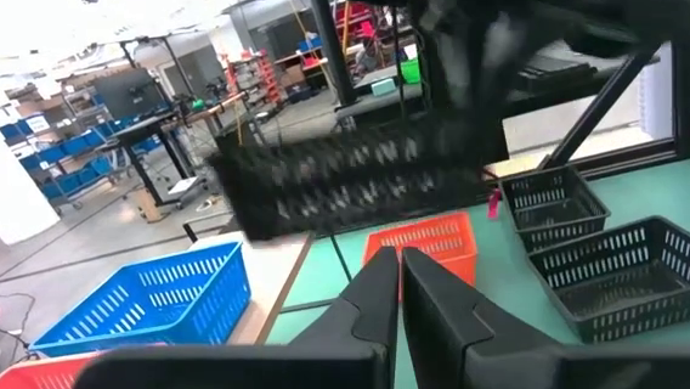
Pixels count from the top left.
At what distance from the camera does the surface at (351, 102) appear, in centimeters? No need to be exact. 108 cm.
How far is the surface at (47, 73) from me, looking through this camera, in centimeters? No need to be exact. 429 cm.
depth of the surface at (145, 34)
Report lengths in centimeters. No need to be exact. 438 cm.
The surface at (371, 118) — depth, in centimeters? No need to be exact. 105 cm.
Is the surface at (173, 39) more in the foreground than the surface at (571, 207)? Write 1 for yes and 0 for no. 0
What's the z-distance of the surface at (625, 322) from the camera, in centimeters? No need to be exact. 35 cm.
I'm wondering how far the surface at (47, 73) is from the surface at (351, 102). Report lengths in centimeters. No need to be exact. 464 cm.
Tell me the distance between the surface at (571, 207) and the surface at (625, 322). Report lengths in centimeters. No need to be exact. 24 cm.
